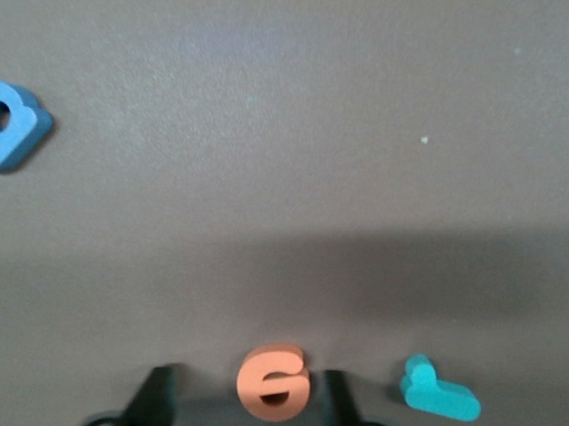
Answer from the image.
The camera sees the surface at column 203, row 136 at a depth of 15 centimeters.
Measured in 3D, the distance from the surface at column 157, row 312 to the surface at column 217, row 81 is 9 centimeters.
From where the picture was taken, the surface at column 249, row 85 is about 15 centimeters away.
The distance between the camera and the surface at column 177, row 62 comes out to 15 centimeters.
